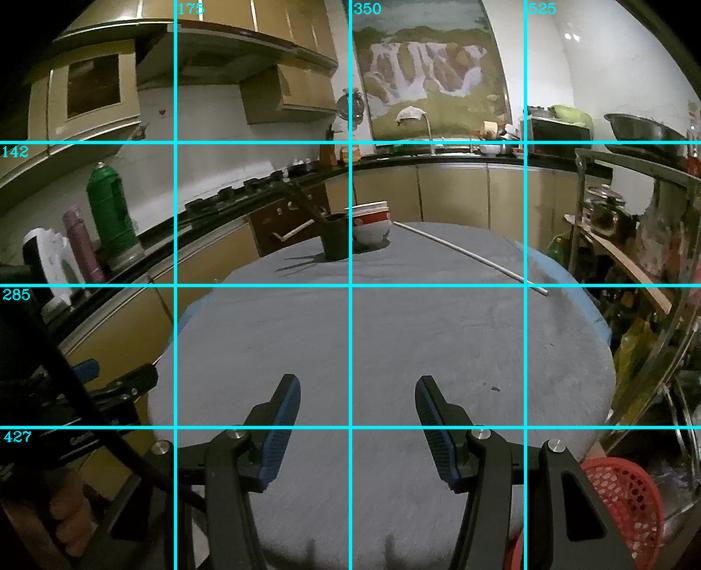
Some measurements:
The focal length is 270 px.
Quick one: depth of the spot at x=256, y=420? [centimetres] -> 8.6 cm
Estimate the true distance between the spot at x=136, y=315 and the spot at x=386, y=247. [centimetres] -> 68.3 cm
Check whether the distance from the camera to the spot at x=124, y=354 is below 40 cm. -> no
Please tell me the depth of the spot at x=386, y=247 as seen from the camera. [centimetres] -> 66.8 cm
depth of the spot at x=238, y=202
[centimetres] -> 85.2 cm
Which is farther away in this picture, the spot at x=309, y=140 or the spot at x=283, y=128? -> the spot at x=309, y=140
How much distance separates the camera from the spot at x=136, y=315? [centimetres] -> 52.7 cm
